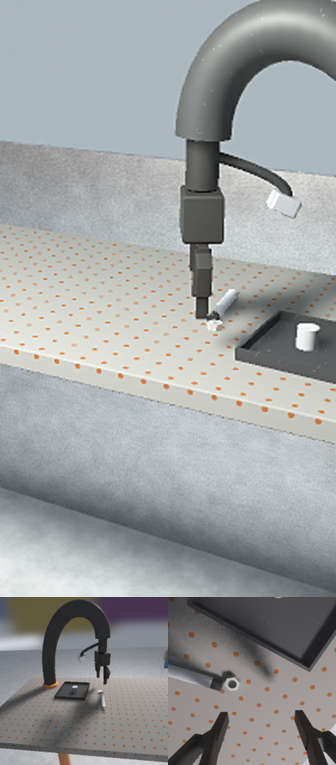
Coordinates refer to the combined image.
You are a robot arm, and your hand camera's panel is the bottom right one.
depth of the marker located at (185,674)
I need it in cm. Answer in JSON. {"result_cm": 18.0}
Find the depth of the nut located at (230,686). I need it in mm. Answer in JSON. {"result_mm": 194}
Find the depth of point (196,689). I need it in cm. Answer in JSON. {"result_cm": 20.4}
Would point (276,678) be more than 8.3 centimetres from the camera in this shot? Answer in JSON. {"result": true}
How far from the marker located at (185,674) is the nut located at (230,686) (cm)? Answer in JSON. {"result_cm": 6.2}
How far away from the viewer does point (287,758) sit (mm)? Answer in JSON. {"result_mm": 250}
